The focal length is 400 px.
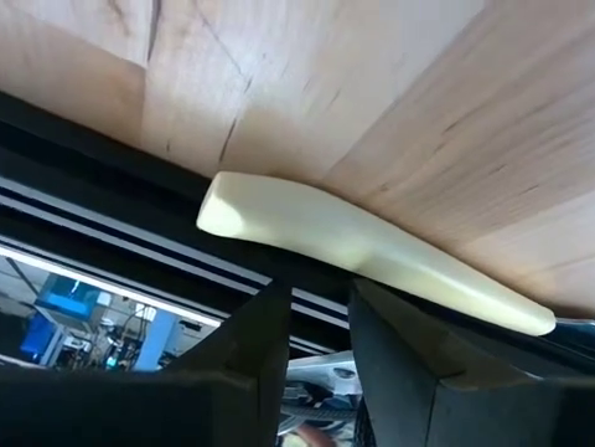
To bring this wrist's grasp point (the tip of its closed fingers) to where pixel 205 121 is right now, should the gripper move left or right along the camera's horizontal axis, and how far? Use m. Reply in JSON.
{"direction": "left", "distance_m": 0.025}

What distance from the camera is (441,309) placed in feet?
0.384

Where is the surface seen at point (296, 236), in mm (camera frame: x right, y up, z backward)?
(0, -3, -94)

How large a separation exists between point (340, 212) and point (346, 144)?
0.019 metres

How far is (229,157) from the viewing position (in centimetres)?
9.1

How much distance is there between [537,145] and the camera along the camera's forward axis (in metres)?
0.069

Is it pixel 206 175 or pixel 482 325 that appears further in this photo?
pixel 482 325

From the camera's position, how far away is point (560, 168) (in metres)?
0.073

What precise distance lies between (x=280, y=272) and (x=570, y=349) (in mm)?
105

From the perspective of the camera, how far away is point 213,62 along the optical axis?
0.224ft

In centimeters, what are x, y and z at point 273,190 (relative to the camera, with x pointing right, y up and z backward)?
(-0.6, 0.7, -9.0)

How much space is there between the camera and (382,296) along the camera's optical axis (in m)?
0.091

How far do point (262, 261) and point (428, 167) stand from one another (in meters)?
0.047

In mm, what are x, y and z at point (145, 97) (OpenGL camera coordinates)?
(-31, 25, -80)

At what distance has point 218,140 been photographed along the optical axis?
0.286 ft

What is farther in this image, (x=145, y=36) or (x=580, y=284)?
(x=580, y=284)

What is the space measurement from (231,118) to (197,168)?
23mm

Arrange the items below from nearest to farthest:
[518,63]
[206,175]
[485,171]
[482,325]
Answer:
[518,63], [485,171], [206,175], [482,325]

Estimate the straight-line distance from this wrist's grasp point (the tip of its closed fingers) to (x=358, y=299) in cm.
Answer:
1.7

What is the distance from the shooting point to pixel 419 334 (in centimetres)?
7.2

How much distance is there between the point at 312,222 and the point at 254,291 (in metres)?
0.036

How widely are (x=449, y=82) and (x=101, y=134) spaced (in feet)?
0.252

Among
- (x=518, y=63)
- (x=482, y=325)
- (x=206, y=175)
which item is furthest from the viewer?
(x=482, y=325)

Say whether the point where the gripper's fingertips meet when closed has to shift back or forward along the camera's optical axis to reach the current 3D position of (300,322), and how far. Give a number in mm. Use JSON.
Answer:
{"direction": "forward", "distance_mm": 28}

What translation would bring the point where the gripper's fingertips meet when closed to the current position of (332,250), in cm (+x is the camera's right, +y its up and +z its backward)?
(0.2, 1.4, 1.3)

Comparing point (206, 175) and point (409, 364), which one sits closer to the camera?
point (409, 364)

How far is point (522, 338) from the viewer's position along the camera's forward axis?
12.8cm
